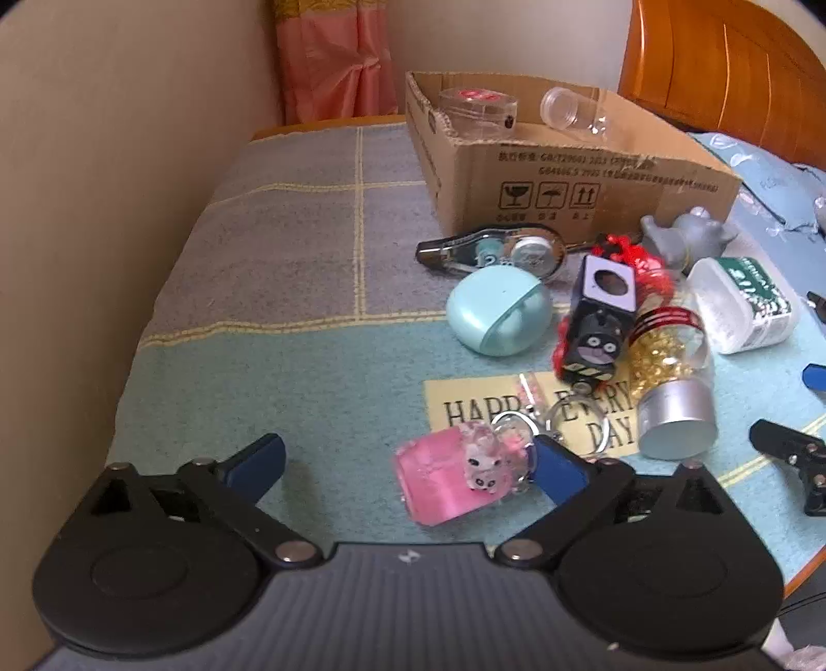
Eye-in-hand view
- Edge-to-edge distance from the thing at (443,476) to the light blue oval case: 50 mm
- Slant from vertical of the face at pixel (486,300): 83°
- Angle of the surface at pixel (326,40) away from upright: 11°
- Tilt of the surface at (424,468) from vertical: 72°
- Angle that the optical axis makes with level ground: 51°
